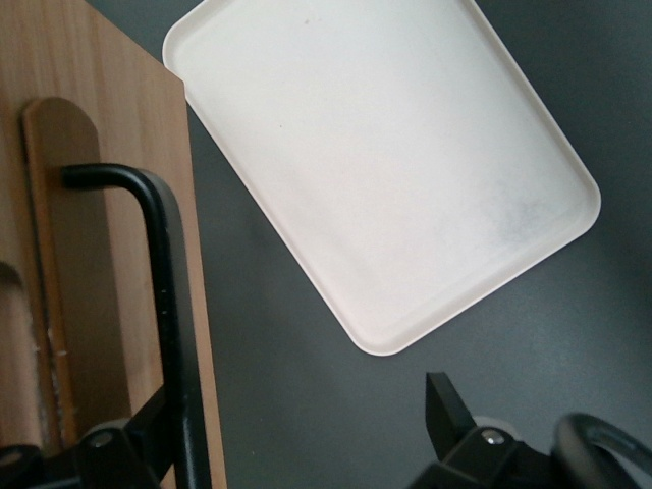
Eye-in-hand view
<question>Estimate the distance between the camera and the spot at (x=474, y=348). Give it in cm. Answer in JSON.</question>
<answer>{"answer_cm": 38.4}</answer>
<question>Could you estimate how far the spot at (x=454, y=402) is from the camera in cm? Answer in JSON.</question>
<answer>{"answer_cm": 11.6}</answer>
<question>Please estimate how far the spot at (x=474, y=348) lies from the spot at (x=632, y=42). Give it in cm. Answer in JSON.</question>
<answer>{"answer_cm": 31.4}</answer>
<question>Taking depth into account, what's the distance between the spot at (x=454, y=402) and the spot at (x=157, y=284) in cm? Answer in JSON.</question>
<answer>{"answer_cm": 9.7}</answer>
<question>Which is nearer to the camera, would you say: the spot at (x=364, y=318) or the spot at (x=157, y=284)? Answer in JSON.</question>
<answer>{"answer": "spot at (x=157, y=284)"}</answer>
